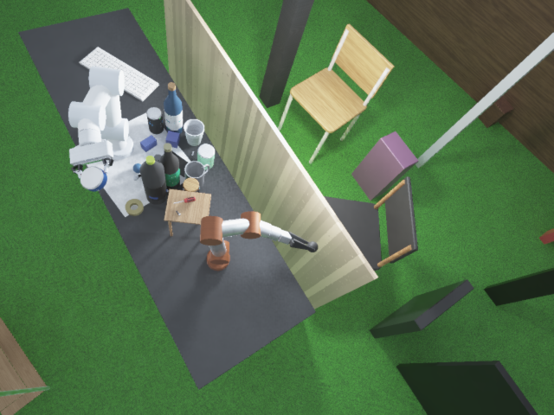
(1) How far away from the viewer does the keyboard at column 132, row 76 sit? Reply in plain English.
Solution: I'd say 1.82 m.
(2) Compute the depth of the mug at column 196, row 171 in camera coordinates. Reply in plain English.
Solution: It's roughly 1.67 m from the lens.
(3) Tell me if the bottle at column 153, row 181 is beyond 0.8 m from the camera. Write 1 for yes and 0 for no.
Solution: 1
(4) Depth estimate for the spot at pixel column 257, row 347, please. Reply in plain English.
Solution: 1.46 m, roughly.
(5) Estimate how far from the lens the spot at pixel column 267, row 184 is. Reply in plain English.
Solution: The spot at pixel column 267, row 184 sits about 1.96 m away.
